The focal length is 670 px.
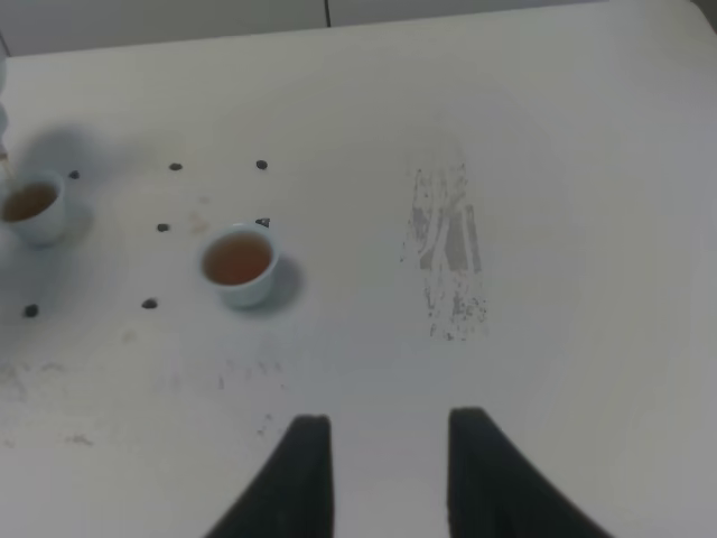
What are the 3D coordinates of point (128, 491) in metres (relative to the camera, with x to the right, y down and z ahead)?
(-0.129, 0.123, 0.384)

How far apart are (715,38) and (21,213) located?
605 millimetres

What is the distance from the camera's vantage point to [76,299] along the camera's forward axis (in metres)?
0.486

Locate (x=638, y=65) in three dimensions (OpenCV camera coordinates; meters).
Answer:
(0.247, -0.183, 0.599)

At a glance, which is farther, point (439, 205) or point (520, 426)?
point (439, 205)

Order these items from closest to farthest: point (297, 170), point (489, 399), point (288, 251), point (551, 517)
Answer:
point (551, 517), point (489, 399), point (288, 251), point (297, 170)

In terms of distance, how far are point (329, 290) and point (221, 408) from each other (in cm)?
10.9

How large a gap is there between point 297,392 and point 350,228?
143 millimetres

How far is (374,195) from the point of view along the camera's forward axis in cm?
52.6

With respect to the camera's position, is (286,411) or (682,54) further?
(682,54)

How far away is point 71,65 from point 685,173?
589mm

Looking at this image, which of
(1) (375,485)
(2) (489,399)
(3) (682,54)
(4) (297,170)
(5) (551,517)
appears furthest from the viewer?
(3) (682,54)

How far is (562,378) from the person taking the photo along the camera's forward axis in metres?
0.402

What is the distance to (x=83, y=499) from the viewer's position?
384mm

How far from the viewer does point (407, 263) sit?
0.476 m

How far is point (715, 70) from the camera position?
58.2cm

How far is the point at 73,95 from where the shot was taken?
66.3 cm

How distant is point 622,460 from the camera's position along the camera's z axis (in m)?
0.365

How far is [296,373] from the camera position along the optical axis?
0.425 m

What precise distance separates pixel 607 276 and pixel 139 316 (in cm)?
31.8

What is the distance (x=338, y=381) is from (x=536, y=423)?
0.119 meters

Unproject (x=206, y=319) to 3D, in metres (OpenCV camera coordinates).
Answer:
(-0.103, 0.032, 0.461)
